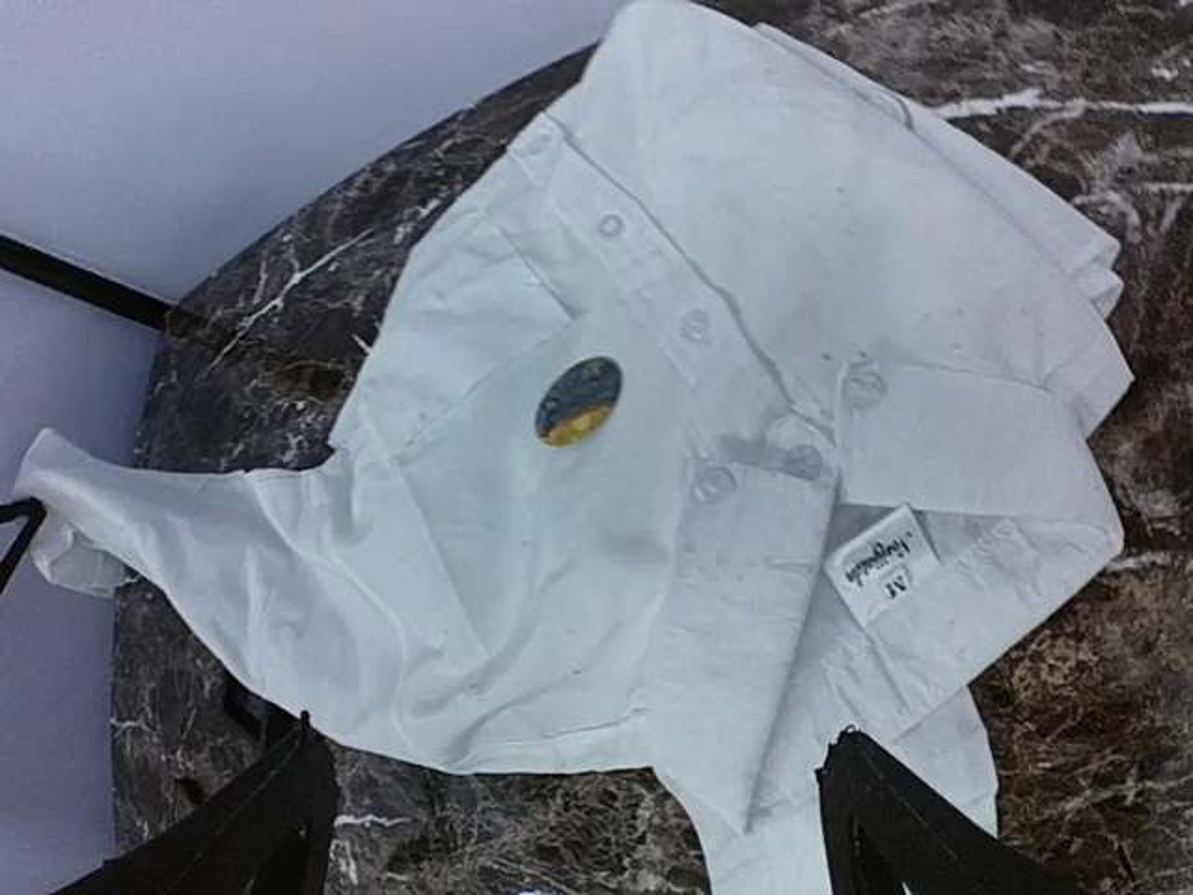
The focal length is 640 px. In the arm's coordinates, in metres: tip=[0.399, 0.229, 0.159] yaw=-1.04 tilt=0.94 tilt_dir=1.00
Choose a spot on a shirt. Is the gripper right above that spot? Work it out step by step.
Shirt: at (746, 280)
Spot straight below the gripper: (760, 725)
Gap right in the picture ≈ 0.010 m, ignoring height (the point only appears left of the landing spot because of the viewpoint)
Gap up in the picture ≈ 0.149 m
Picture right, in the arm's axes = (cos(yaw), sin(yaw)) = (cos(-1.04), sin(-1.04)) = (0.506, -0.862)
Picture up, in the arm's axes = (-sin(yaw), cos(yaw)) = (0.862, 0.506)
Move = gap right × picture right + gap up × picture up = 0.010 × (0.506, -0.862) + 0.149 × (0.862, 0.506) = (0.133, 0.067) m
Goal = tip + move = (0.399, 0.229) + (0.133, 0.067) = (0.532, 0.296) m
Distance to move = √(0.133² + 0.067²) = 0.149 m
Lined up (within 0.02 m)? 0.149 ≥ 0.02, so no
